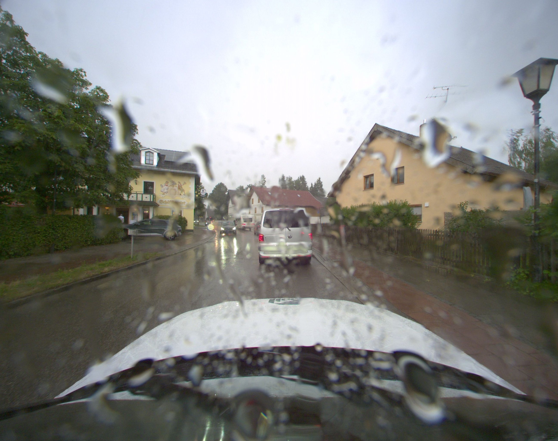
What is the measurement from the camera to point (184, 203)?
78.1ft

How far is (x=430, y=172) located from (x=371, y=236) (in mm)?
6412

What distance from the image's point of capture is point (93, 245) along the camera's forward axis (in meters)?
11.2

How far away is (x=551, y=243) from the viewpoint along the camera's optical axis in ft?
12.1

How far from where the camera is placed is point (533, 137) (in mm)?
3854

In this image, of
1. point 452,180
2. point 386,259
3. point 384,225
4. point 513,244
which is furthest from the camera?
point 452,180

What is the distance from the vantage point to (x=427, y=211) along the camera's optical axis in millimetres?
12724

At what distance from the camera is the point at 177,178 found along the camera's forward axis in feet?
77.3

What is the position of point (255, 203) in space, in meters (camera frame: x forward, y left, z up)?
(49.72, 6.61, 3.65)

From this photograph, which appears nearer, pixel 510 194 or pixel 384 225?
pixel 384 225

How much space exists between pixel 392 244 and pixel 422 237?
1701 millimetres

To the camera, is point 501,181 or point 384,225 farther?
point 501,181

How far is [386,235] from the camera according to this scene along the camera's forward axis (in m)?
8.87

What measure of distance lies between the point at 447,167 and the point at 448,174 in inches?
17.3

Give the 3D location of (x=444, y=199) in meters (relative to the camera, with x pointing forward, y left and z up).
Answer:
(11.88, -9.18, 1.13)

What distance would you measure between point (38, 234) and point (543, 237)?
15.0 meters

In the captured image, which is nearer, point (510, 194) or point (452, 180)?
point (452, 180)

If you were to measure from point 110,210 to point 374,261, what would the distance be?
24.9 m

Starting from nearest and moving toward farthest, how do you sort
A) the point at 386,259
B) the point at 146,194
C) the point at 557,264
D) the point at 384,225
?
the point at 557,264 < the point at 386,259 < the point at 384,225 < the point at 146,194

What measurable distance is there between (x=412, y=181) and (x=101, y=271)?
16200mm

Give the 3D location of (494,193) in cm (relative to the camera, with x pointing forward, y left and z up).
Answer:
(1173, -1187, 142)

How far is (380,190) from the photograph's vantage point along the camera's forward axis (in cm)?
1590

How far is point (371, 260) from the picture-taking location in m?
7.24
